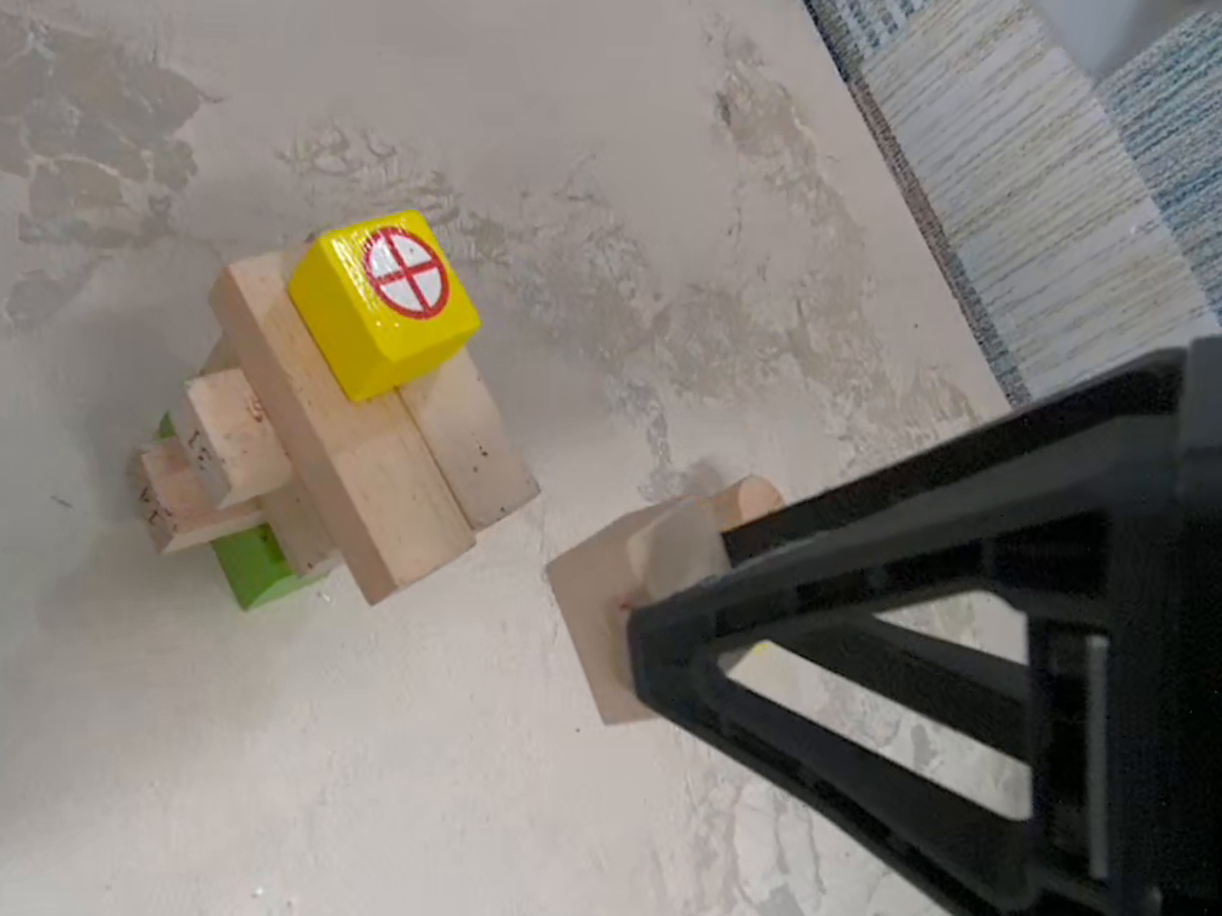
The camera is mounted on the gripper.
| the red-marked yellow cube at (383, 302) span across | 0.033 meters |
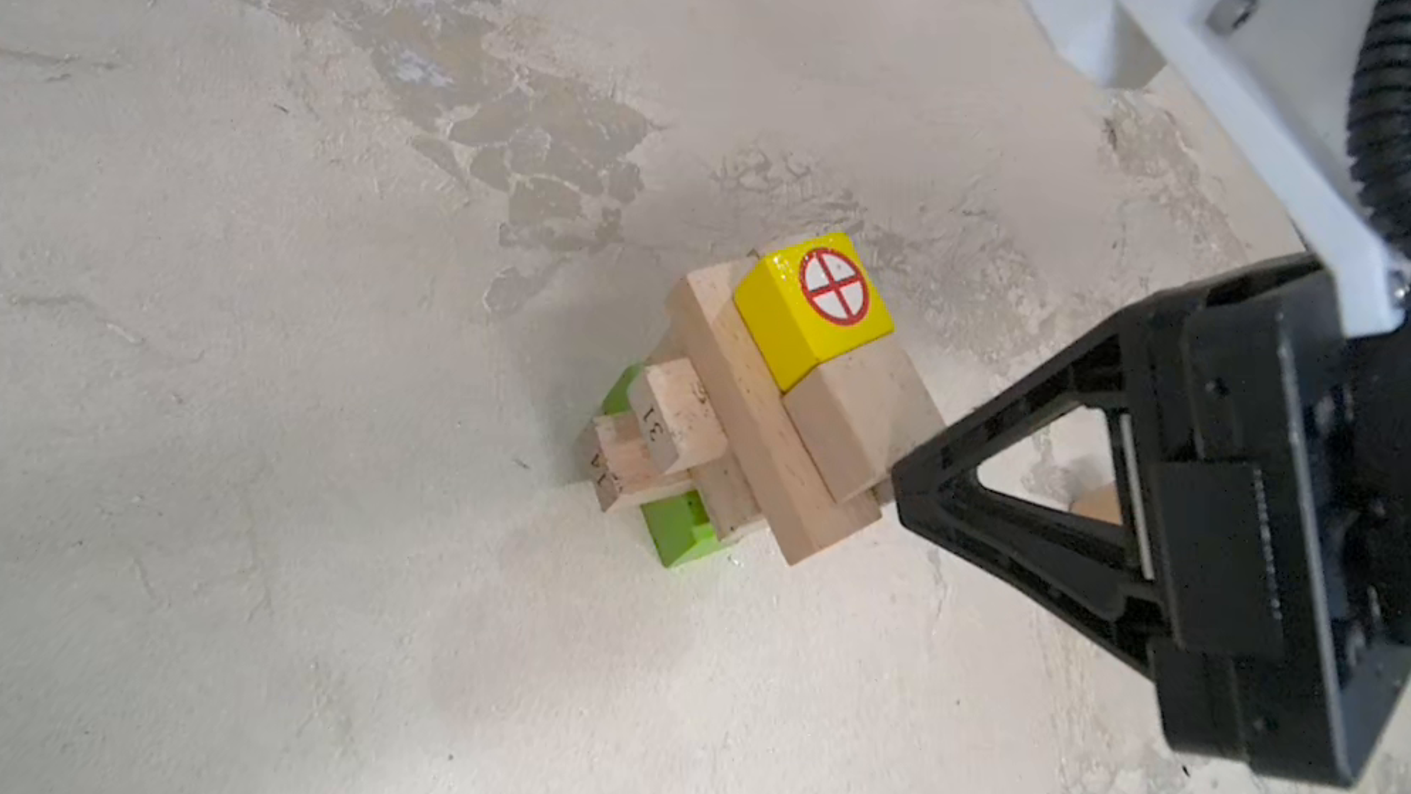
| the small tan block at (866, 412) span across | 0.034 meters |
